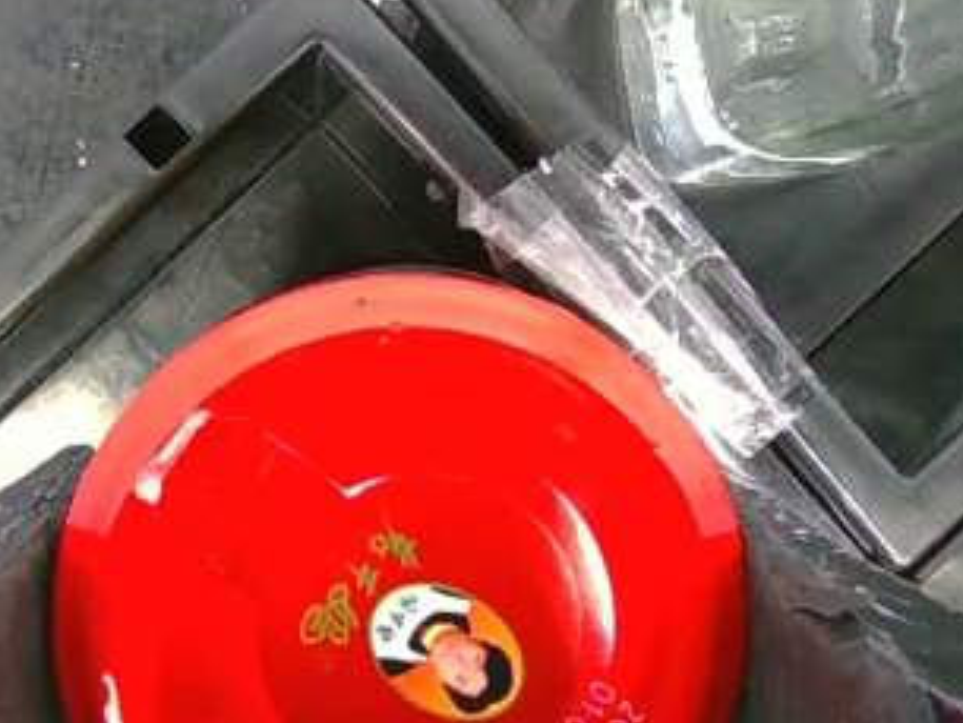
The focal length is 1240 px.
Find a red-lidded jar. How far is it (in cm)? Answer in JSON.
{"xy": [402, 614], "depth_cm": 11.1}
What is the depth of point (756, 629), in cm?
11.9
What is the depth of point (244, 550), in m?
0.11
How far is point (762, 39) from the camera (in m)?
0.21
